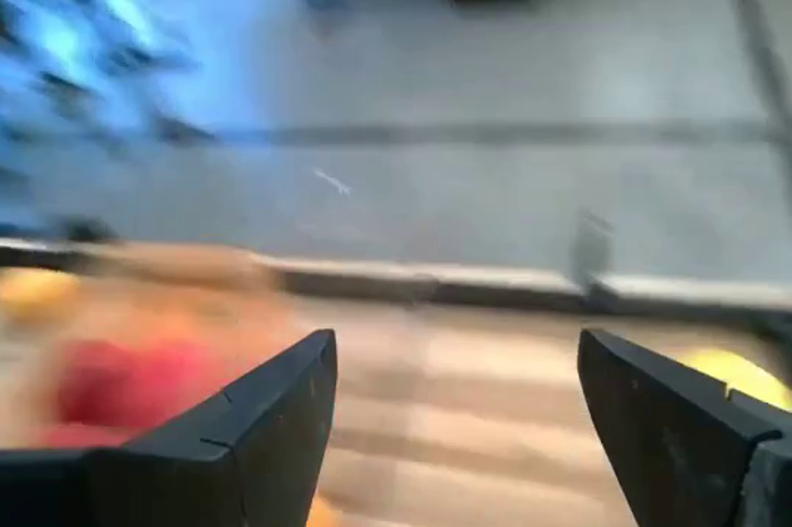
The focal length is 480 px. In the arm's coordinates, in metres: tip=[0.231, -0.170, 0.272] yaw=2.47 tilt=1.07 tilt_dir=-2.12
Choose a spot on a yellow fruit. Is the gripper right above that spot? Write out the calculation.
Yellow fruit: at (724, 364)
Where the gripper would land: below the image
Error right in the image ≈ 0.154 m
Error up in the image ≈ 0.110 m
Image right, in the arm's axes = (cos(yaw), sin(yaw)) = (cos(2.47), sin(2.47)) = (-0.783, 0.622)
Image up, in the arm's axes = (-sin(yaw), cos(yaw)) = (-0.622, -0.783)
Move = error right * image right + error up * image up = 0.154 * (-0.783, 0.622) + 0.110 * (-0.622, -0.783) = (-0.189, 0.010) m
New position = tip + move = (0.231, -0.170) + (-0.189, 0.010) = (0.042, -0.160) m
Distance to move = sqrt((-0.189)^2 + 0.010^2) = 0.189 m
Lined up (within 0.02 m)? 0.189 >= 0.02, so no
